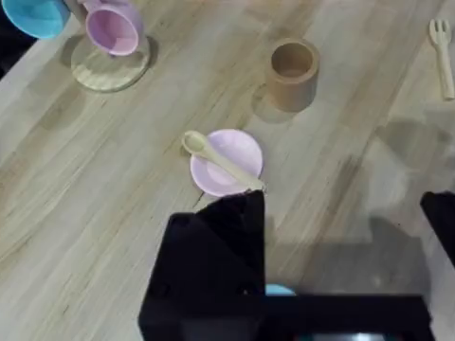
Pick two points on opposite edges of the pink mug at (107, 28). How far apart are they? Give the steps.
Real size ≈ 5.9 cm
Opposite edges: (85, 28), (141, 28)
Size in the image = 141 - 85 = 56 px
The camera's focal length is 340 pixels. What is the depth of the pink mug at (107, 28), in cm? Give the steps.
Distance = focal length * real size / size in the image = 340 * 5.9 / 56 = 35.8 cm
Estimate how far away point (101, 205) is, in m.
0.379
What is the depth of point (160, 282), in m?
0.091
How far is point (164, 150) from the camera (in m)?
0.397
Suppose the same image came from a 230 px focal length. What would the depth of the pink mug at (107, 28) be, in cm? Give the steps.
Distance = focal length * real size / size in the image = 230 * 5.9 / 56 = 24.2 cm
